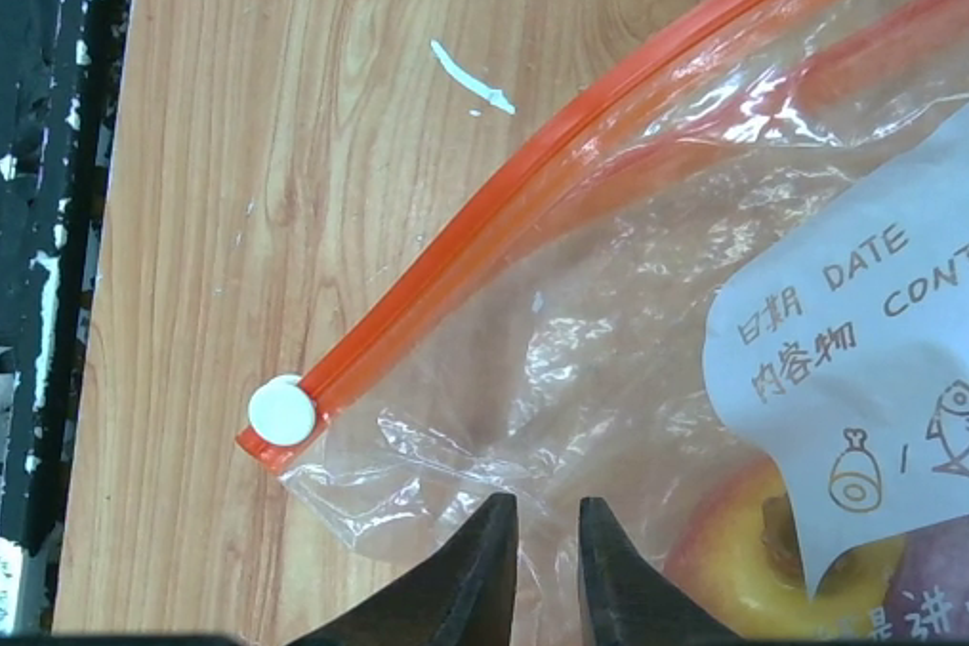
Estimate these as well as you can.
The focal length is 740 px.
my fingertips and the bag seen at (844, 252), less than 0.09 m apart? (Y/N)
Y
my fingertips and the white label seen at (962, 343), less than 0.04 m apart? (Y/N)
N
